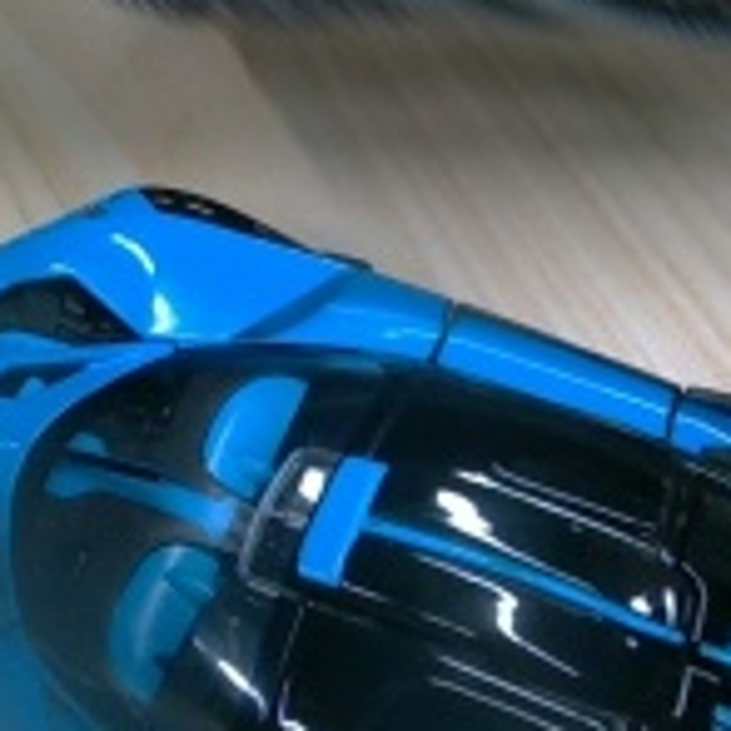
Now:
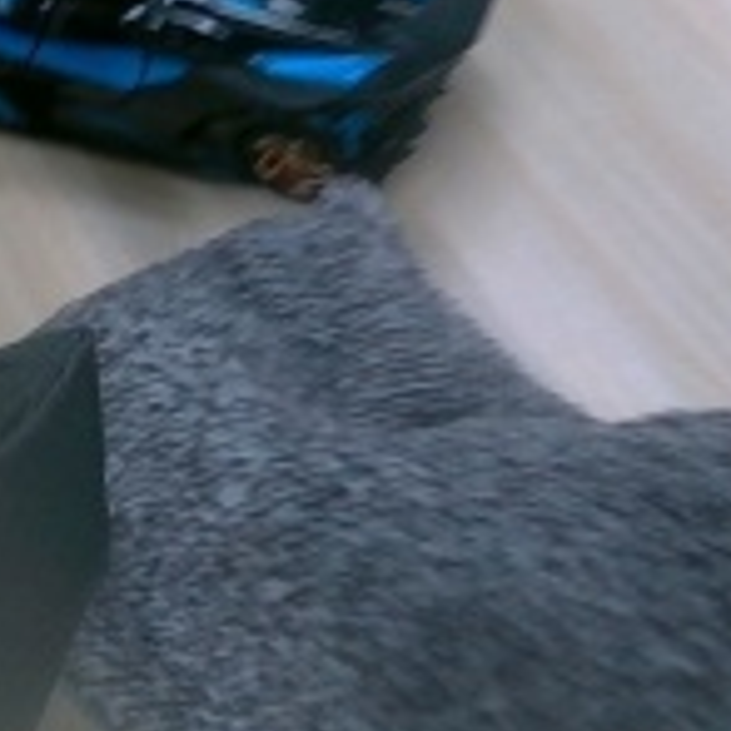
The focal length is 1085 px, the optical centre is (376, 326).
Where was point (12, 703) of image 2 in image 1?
on the gripper
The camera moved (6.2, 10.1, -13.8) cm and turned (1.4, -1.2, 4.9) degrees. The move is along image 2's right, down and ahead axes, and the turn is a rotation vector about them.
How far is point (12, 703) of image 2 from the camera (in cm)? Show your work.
Match in image 1: it moves with the camera, so can't triangulate
Estimated depth ≈ 7.4 cm
